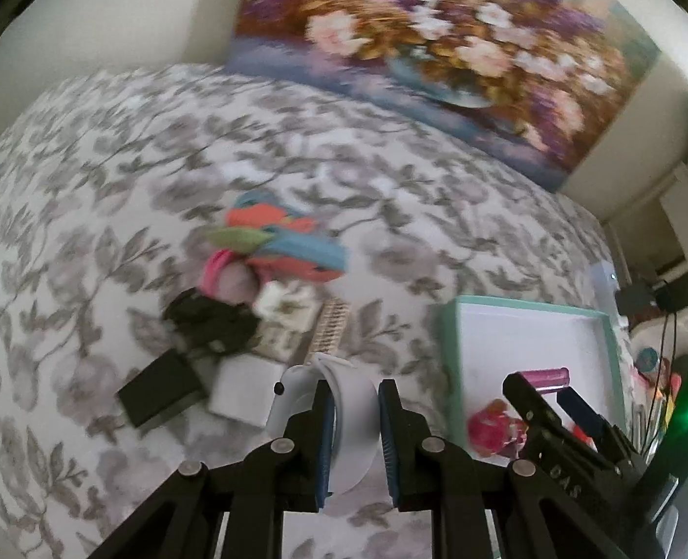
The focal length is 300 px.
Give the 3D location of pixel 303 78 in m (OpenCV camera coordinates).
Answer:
(-0.061, -0.300, 0.370)

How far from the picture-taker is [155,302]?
0.20 meters

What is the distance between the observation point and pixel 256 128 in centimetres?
31.0

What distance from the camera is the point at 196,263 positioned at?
222 millimetres

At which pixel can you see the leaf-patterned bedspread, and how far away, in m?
(109, 182), 0.233 m

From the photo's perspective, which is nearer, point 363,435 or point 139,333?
point 363,435

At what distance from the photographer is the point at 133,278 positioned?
0.20 metres

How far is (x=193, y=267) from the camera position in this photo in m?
0.22

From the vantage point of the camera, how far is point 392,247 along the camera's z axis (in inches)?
10.83

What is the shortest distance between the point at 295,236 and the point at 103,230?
0.19m

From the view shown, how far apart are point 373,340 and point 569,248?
0.38 meters

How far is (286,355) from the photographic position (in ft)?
0.63

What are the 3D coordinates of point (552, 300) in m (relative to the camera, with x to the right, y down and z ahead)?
(0.262, 0.019, 0.312)

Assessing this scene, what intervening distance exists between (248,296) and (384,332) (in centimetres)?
11.0

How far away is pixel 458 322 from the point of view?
21.9 cm

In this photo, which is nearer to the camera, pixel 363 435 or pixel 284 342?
pixel 363 435

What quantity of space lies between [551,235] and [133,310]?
517 mm

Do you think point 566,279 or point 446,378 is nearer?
point 446,378
